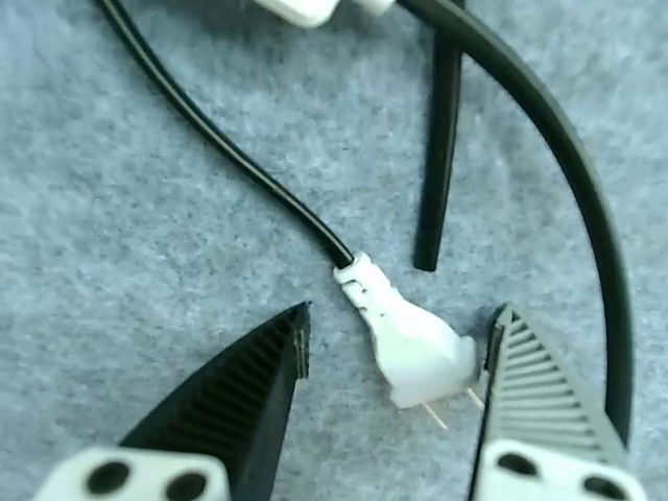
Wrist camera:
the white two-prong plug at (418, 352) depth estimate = 115 mm.
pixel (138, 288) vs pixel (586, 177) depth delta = 20 mm.
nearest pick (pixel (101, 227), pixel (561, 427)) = Pixel (561, 427).
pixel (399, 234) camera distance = 106 mm.
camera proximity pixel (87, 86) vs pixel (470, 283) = Pixel (87, 86).
